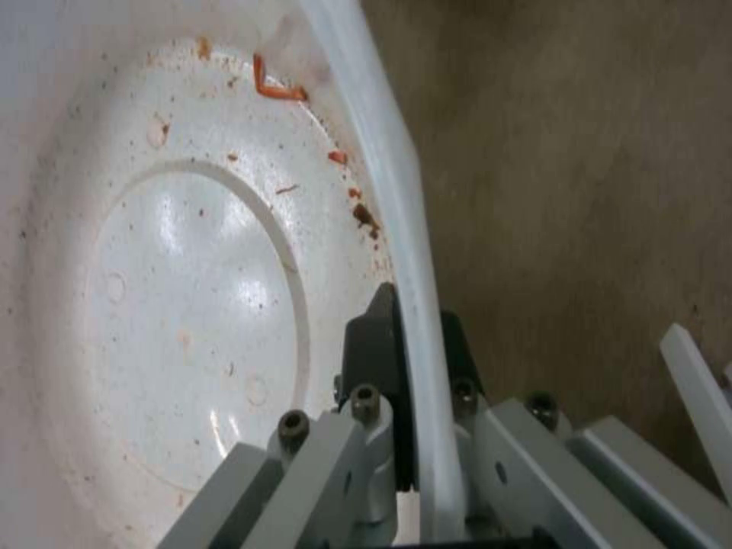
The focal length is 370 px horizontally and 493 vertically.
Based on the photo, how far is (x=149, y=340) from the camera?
19.0 cm

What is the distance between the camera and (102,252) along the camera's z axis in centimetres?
18.8

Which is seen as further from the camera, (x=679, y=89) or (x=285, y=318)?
(x=679, y=89)

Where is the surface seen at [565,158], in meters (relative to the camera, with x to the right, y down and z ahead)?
(0.418, -0.188, 0.782)

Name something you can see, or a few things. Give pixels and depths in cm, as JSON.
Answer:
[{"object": "container", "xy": [175, 289], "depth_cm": 18.5}]

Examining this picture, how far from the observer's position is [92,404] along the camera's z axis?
0.643ft

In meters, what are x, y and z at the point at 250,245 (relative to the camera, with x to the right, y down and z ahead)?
(-0.057, -0.011, 0.179)

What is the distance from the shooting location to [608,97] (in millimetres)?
723

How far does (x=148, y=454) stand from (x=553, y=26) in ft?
2.761

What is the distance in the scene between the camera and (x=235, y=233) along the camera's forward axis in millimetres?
179

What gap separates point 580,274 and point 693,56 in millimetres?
352

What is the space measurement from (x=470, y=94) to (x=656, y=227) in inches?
17.14

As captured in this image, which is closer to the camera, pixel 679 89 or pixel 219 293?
pixel 219 293

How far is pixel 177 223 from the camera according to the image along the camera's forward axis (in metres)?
0.181

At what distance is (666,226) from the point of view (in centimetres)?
75.7

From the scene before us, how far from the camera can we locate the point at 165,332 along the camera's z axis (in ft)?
0.617

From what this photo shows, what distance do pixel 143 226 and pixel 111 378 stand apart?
0.065m
